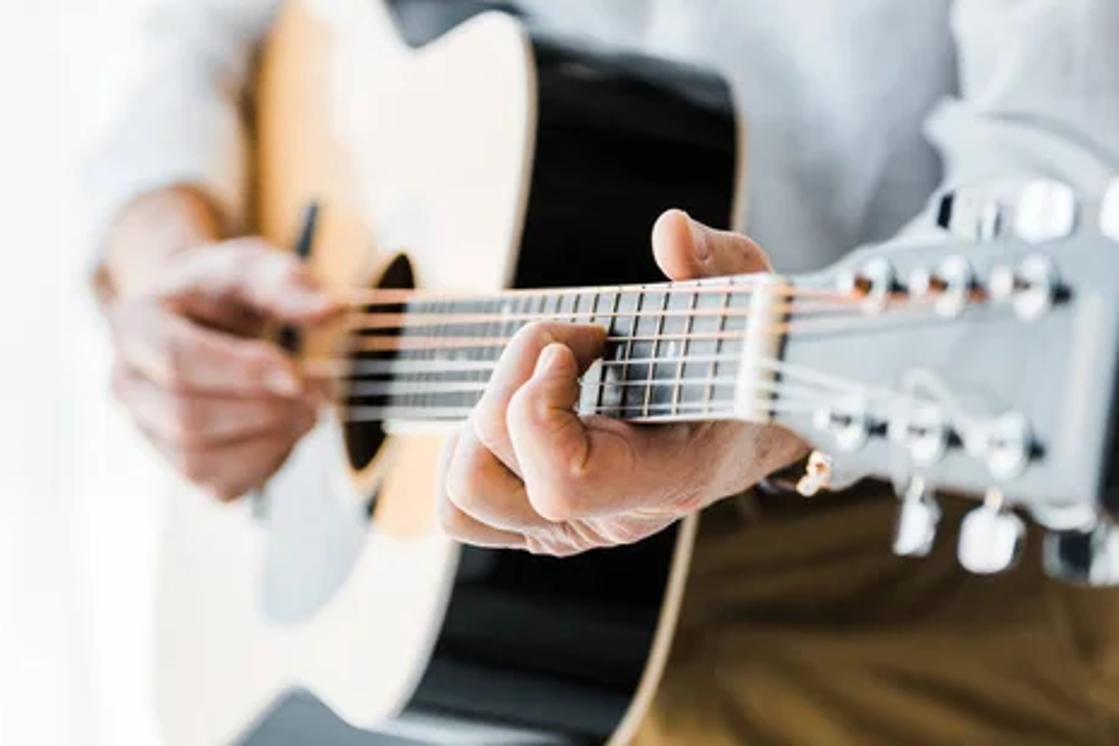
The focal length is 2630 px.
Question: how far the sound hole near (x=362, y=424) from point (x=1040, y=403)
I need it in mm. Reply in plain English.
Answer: The actual distance between the sound hole near (x=362, y=424) and point (x=1040, y=403) is close to 548 mm.

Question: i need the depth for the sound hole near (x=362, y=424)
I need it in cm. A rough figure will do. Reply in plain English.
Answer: From the viewpoint of this photo, the sound hole near (x=362, y=424) is 134 cm away.

